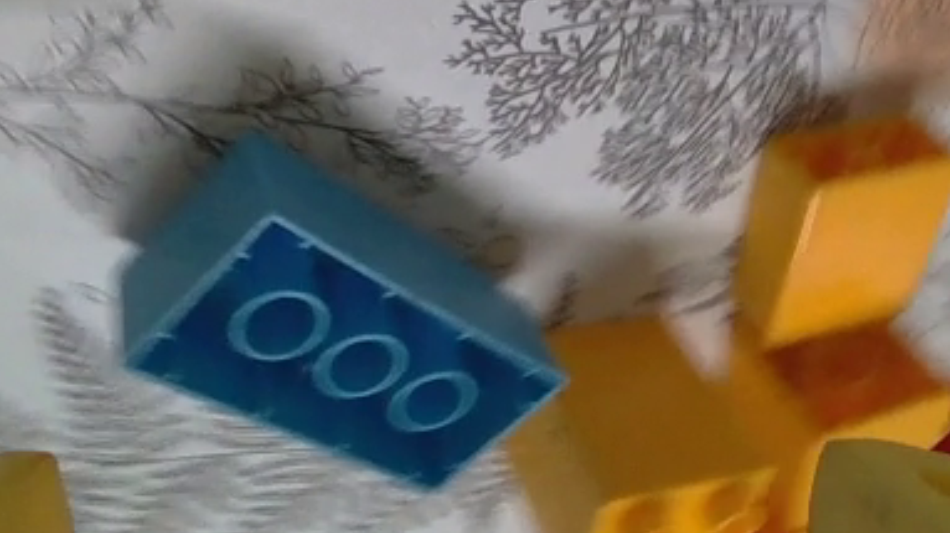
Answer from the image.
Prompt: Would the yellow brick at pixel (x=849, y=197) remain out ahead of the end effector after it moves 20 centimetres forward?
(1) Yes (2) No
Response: 2

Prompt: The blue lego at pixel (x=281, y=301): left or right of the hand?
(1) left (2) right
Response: 1

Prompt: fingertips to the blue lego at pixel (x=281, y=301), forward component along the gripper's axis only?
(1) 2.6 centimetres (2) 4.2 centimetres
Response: 2

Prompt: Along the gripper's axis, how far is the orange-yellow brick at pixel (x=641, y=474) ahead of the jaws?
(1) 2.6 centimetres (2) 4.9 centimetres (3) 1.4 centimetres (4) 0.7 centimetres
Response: 2

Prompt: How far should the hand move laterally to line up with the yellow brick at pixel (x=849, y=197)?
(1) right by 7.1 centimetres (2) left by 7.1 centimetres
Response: 1

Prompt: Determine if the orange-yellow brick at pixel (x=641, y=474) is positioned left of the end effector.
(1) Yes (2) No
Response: 2

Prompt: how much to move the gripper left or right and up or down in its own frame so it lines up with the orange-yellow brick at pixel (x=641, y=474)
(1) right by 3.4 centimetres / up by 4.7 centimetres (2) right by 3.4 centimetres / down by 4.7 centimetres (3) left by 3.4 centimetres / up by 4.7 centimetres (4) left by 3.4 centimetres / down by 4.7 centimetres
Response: 2

